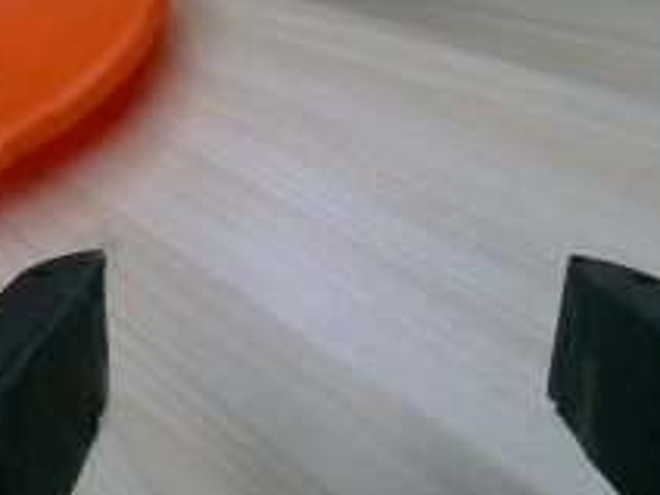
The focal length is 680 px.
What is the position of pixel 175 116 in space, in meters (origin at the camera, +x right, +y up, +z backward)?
(-0.048, 0.041, -0.208)

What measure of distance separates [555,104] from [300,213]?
7.3 centimetres

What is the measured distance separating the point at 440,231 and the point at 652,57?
78 mm

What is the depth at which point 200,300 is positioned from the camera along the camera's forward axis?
0.164 meters

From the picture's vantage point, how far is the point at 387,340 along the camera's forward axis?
14.9 cm

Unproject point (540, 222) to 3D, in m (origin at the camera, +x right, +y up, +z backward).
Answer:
(0.048, 0.006, -0.161)

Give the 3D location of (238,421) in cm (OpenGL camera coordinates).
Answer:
(-2.0, -3.7, -14.3)

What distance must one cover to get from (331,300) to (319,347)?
12 millimetres

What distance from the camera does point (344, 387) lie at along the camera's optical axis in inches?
5.68

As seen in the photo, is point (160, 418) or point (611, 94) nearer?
point (160, 418)

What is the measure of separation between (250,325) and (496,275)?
5.7cm

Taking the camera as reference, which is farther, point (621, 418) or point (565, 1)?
point (565, 1)

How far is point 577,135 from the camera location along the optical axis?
175 mm

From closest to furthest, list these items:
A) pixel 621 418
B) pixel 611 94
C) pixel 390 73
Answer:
pixel 621 418
pixel 611 94
pixel 390 73

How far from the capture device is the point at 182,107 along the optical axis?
20.9cm

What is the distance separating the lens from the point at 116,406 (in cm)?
15.0

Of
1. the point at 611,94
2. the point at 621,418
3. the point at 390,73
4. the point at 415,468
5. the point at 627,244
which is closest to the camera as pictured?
the point at 621,418

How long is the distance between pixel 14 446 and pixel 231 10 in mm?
200

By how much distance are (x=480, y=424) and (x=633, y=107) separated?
0.094 metres

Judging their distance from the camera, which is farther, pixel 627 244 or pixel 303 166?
pixel 303 166

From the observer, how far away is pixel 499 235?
0.161 meters

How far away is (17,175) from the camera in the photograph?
8.05 inches

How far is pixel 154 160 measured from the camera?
0.647ft
